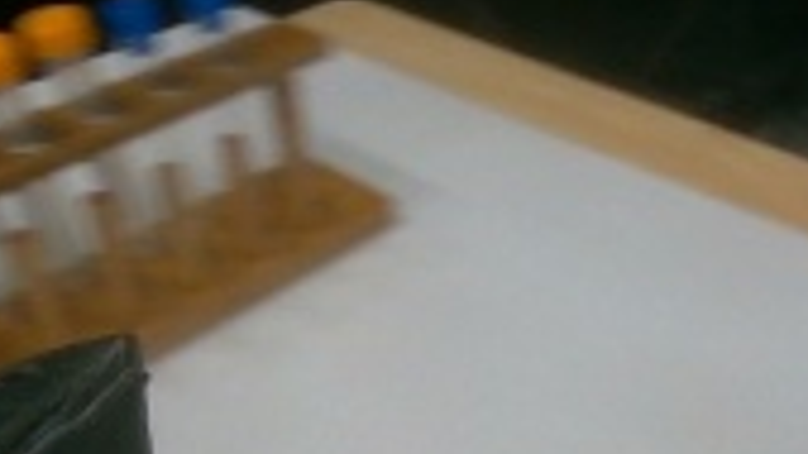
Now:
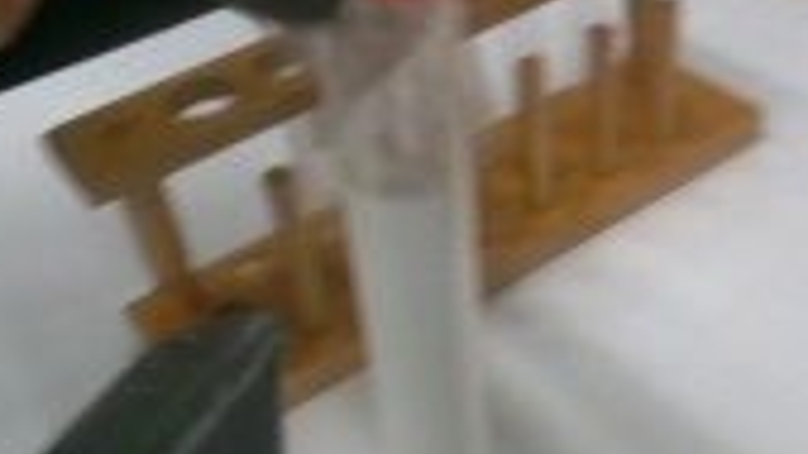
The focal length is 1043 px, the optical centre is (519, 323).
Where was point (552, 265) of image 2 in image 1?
[204, 335]
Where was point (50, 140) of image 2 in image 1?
out of view
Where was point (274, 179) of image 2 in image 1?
out of view
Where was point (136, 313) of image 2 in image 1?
out of view
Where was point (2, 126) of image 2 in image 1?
out of view
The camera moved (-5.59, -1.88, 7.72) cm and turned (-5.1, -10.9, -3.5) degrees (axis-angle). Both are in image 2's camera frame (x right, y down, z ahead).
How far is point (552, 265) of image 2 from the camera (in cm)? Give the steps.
In image 1: (204, 335)
Lens distortion: small
With the camera's turn undone = (204, 335) rotated by (5.1, 10.9, 3.5) degrees = (413, 230)
Shift in x = 413 − 552 = -139 px
Pixels from centre = 413 − 519 = -106 px
Depth = (focal length × move right − pixels from centre × move ahead) / shift = (1043 × (-5.59) − (-106) × 7.72) / (-139) = (-5830.37 − (-818.32)) / (-139) = -5012.05 / (-139) = 36.1 cm
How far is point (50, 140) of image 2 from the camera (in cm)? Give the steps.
In image 1: out of view, so can't triangulate
Depth by eye ≈ 29.6 cm
